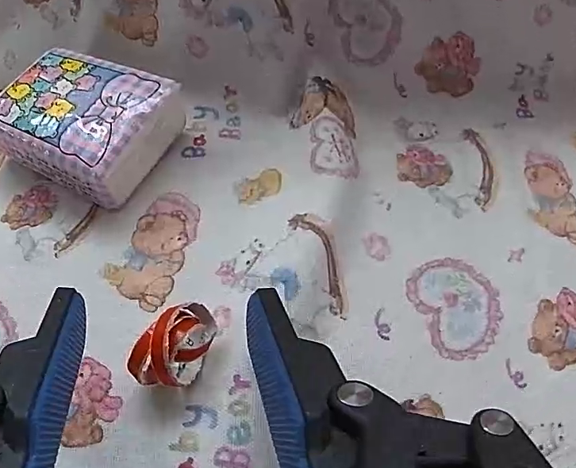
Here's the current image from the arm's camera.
estimated depth of the table near 524,211 (cm) ... 17.6
the matt printed cloth near 325,52 camera range (cm) ... 20.1
further back: the spot at pixel 444,135 or the red wrapper near 176,346 ... spot at pixel 444,135
